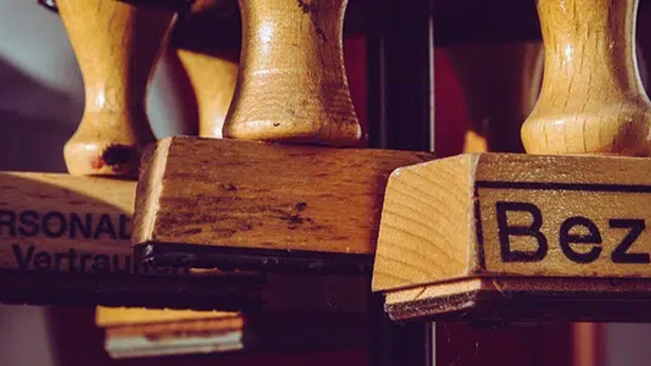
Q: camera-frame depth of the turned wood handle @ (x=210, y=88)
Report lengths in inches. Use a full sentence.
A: The camera's distance to the turned wood handle @ (x=210, y=88) comes out to 19.0 inches.
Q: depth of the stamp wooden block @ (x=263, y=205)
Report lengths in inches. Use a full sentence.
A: The camera's distance to the stamp wooden block @ (x=263, y=205) comes out to 13.5 inches.
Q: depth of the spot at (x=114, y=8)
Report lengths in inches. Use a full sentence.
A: The camera's distance to the spot at (x=114, y=8) comes out to 16.8 inches.
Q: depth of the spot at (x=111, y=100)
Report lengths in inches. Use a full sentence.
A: The camera's distance to the spot at (x=111, y=100) comes out to 16.9 inches.
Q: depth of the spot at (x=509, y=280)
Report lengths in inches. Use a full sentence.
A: The camera's distance to the spot at (x=509, y=280) comes out to 12.9 inches.
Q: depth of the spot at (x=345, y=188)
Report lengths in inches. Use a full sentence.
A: The camera's distance to the spot at (x=345, y=188) comes out to 13.8 inches.
